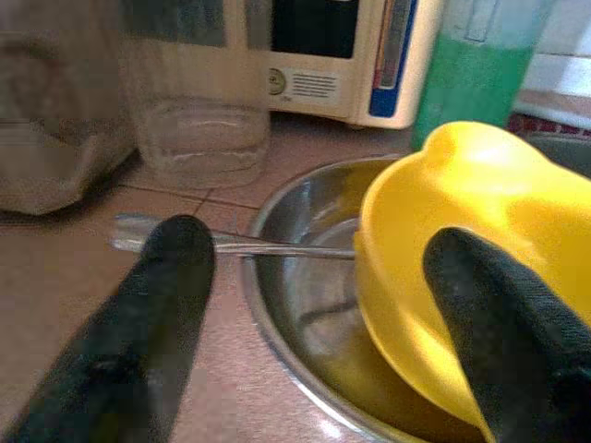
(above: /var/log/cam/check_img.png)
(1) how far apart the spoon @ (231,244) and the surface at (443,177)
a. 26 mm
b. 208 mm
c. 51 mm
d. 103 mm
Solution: d. 103 mm
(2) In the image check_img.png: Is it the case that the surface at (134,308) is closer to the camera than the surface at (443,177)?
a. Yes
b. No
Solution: a. Yes
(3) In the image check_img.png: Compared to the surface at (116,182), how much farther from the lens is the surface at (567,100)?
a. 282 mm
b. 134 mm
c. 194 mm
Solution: b. 134 mm
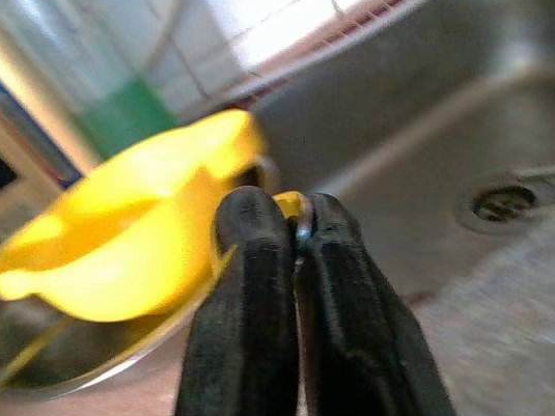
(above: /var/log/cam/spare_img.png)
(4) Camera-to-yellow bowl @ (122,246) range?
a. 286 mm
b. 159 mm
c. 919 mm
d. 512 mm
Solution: b. 159 mm
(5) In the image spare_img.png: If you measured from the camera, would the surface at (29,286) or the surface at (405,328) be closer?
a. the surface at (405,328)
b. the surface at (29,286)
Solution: a. the surface at (405,328)
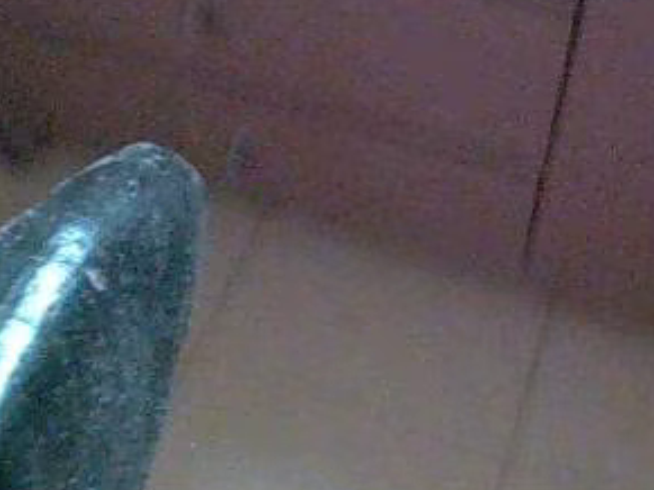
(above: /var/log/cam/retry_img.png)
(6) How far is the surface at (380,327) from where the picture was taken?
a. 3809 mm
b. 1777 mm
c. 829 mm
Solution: c. 829 mm
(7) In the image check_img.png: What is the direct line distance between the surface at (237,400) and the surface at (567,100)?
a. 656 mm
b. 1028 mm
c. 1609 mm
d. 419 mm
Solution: d. 419 mm
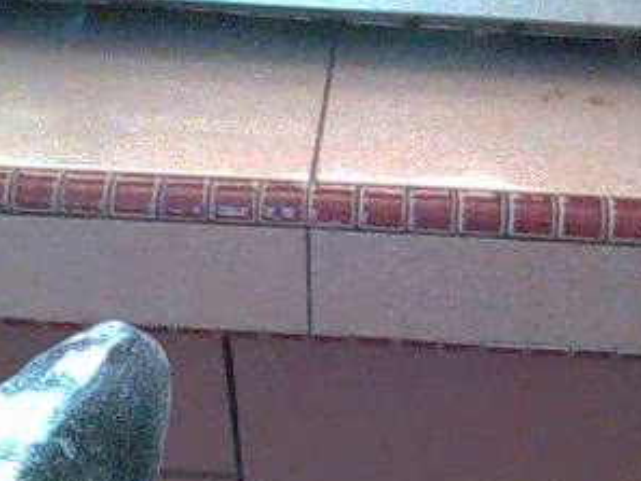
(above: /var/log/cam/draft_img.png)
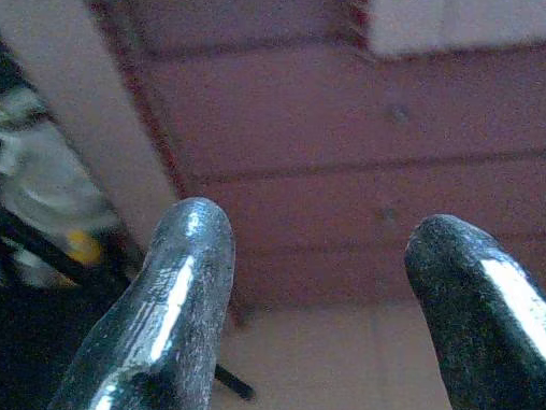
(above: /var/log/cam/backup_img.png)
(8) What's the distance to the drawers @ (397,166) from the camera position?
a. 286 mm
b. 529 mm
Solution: b. 529 mm
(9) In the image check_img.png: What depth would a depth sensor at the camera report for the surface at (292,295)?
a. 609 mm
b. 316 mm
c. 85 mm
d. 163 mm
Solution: d. 163 mm
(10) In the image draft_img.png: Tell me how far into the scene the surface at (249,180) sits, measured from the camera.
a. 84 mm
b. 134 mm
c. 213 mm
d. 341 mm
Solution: d. 341 mm
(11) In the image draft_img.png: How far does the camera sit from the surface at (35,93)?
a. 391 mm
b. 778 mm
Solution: a. 391 mm
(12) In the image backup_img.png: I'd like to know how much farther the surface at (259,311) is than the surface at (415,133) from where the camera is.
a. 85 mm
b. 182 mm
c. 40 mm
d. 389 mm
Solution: d. 389 mm
